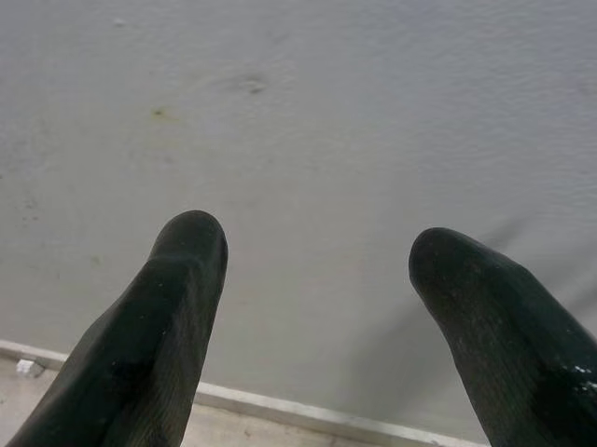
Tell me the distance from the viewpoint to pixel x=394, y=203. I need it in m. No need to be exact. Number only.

0.29

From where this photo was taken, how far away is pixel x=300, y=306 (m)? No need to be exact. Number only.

0.41

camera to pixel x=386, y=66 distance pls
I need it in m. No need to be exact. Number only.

0.22

